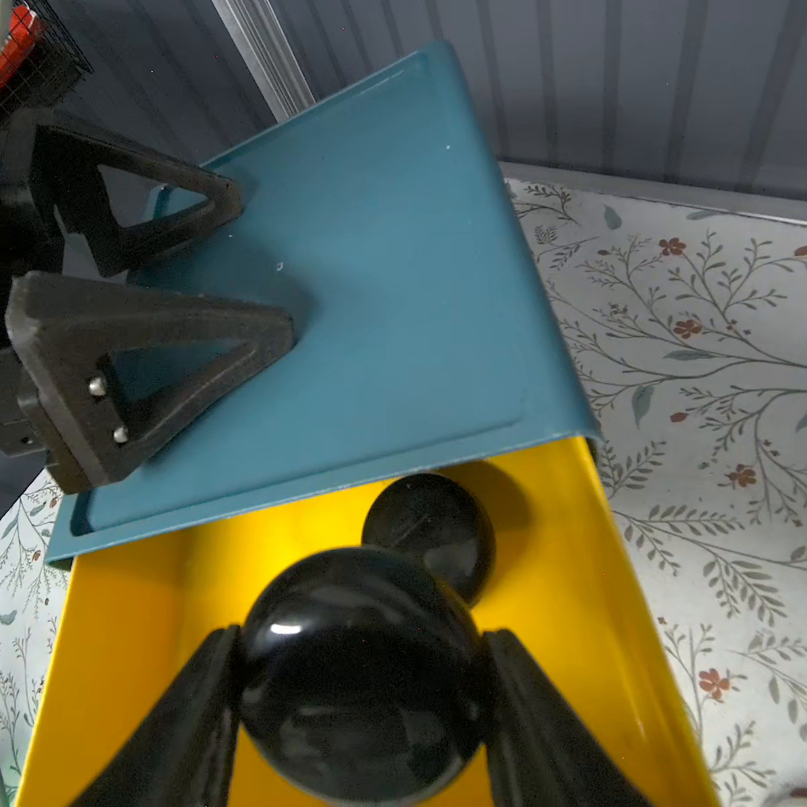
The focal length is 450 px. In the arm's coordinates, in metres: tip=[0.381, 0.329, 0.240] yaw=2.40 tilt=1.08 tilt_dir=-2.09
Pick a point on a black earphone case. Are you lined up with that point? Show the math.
Black earphone case: at (359, 699)
Spot straight below the gripper: (369, 653)
Error right in the picture ≈ 0.003 m
Error up in the picture ≈ -0.008 m
Picture right, in the arm's axes = (cos(yaw), sin(yaw)) = (cos(2.40), sin(2.40)) = (-0.737, 0.675)
Picture up, in the arm's axes = (-sin(yaw), cos(yaw)) = (-0.675, -0.737)
Move = error right × picture right + error up × picture up = 0.003 × (-0.737, 0.675) + (-0.008) × (-0.675, -0.737) = (0.003, 0.008) m
Goal = tip + move = (0.381, 0.329) + (0.003, 0.008) = (0.384, 0.337) m
Distance to move = √(0.003² + 0.008²) = 0.009 m
Lined up (within 0.02 m)? 0.009 < 0.02, so yes
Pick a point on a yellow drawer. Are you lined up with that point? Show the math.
Yellow drawer: at (131, 629)
Spot straight below the gripper: (369, 653)
Error right in the picture ≈ -0.125 m
Error up in the picture ≈ 0.015 m
Picture right, in the arm's axes = (cos(yaw), sin(yaw)) = (cos(2.40), sin(2.40)) = (-0.737, 0.675)
Picture up, in the arm's axes = (-sin(yaw), cos(yaw)) = (-0.675, -0.737)
Move = error right × picture right + error up × picture up = -0.125 × (-0.737, 0.675) + 0.015 × (-0.675, -0.737) = (0.082, -0.095) m
Goal = tip + move = (0.381, 0.329) + (0.082, -0.095) = (0.463, 0.234) m
Distance to move = √(0.082² + (-0.095)²) = 0.125 m
Lined up (within 0.02 m)? 0.125 ≥ 0.02, so no
